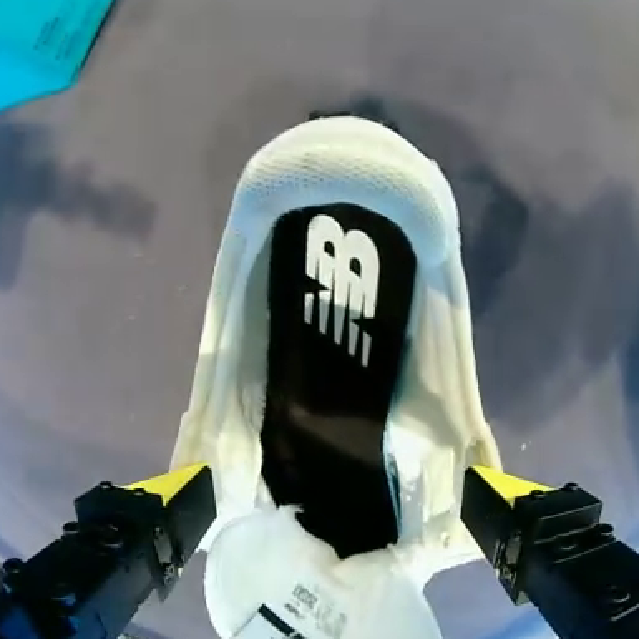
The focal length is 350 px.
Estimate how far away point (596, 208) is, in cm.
16.4
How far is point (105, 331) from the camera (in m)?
0.178
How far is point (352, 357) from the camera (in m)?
0.143
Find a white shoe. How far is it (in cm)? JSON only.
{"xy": [337, 424], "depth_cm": 15.0}
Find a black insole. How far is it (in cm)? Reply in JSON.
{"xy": [341, 259], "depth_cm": 13.1}
